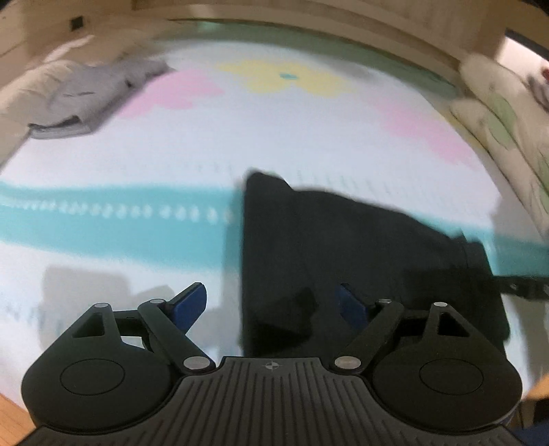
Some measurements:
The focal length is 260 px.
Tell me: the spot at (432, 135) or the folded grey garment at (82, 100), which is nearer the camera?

The folded grey garment at (82, 100), I think.

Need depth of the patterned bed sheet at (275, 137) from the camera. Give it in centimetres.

The camera is 40.9 cm from the patterned bed sheet at (275, 137).

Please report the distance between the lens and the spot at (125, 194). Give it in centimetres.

The depth is 28.1 cm.

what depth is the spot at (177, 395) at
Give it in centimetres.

Depth: 5.0 cm.

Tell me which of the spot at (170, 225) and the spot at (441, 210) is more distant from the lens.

The spot at (441, 210) is the more distant one.

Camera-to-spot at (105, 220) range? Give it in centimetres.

About 25.4 cm from the camera.

